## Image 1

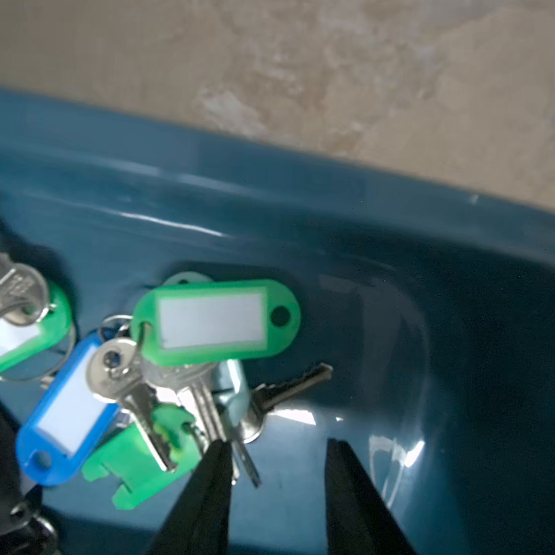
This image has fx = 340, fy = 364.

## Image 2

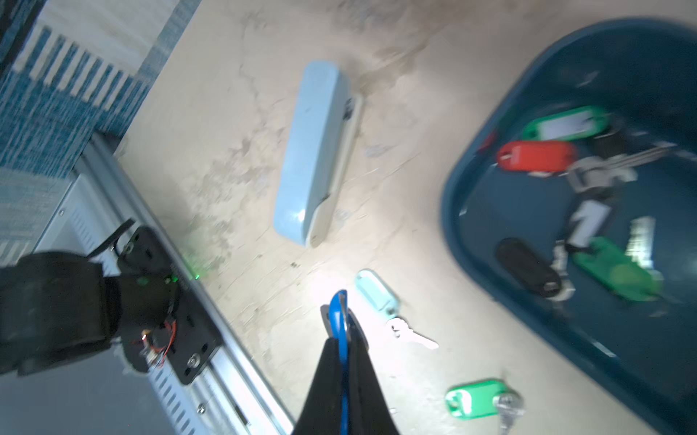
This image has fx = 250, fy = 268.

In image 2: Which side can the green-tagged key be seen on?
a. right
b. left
a

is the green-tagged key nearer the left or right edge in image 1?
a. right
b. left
b

